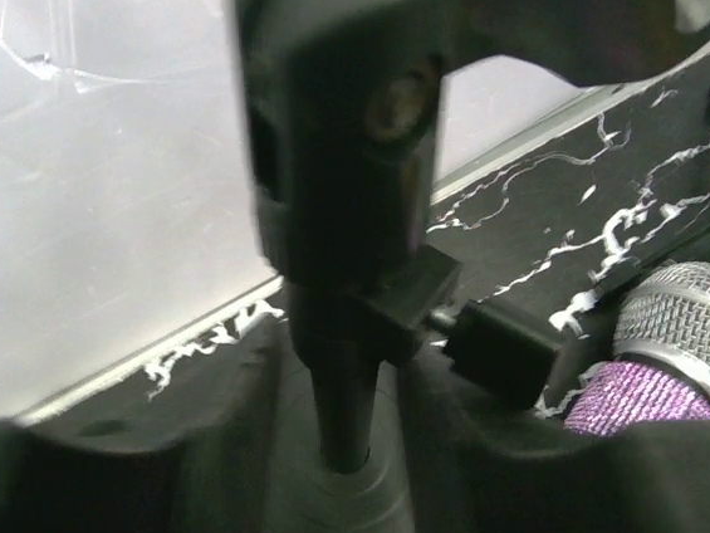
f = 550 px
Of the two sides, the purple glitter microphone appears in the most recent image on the right.
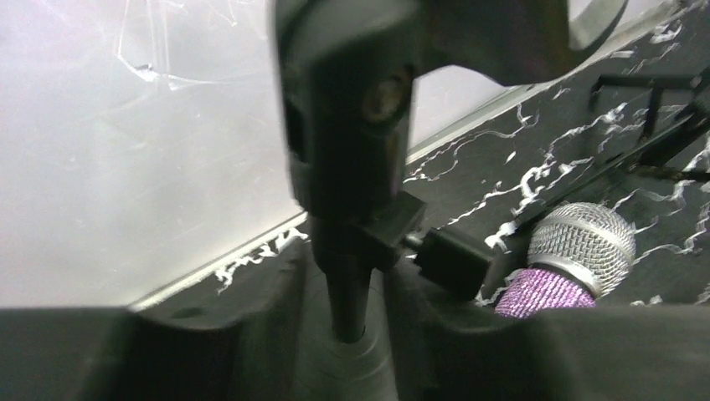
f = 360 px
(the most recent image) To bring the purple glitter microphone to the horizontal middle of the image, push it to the left.
